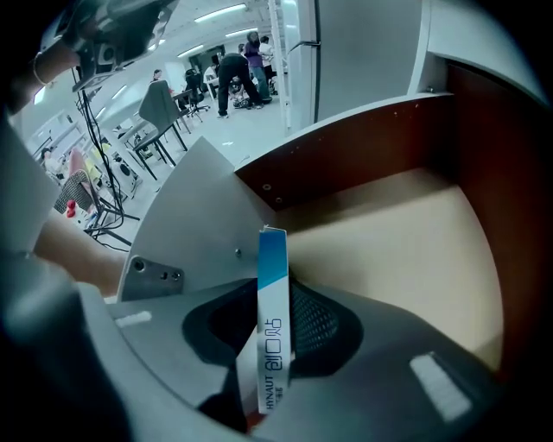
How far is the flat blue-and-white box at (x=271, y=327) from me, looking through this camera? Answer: 8.0 cm
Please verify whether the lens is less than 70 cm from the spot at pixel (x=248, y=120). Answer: No
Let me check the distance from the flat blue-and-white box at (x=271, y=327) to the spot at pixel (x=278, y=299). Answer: 2.2 cm
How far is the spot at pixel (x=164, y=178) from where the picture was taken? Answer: 118.4 cm
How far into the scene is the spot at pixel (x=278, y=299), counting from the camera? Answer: 9.1 cm
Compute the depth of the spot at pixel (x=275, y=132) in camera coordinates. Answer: 131.9 cm
